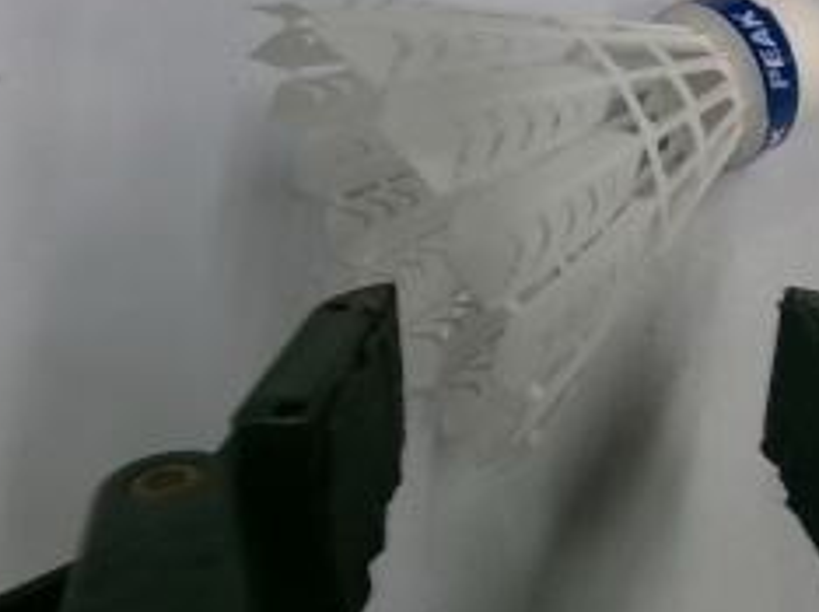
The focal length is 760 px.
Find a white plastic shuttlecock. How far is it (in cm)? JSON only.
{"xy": [526, 138], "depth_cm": 7.6}
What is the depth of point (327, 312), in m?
0.091
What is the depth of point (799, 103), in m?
0.107
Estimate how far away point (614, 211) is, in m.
0.084
